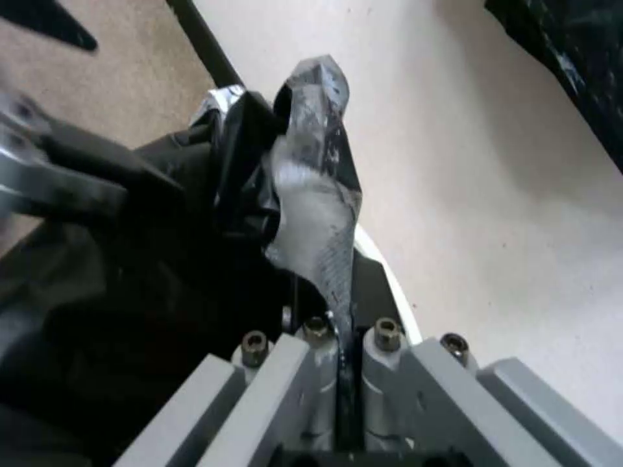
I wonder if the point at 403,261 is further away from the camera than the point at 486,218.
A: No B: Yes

B

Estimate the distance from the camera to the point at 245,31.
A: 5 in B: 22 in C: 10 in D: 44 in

B

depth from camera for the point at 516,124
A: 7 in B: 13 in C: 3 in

B

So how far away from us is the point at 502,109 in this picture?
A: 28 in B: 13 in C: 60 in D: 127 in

B

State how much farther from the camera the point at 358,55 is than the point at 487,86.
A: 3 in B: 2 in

A

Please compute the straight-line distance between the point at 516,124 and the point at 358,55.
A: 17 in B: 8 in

B

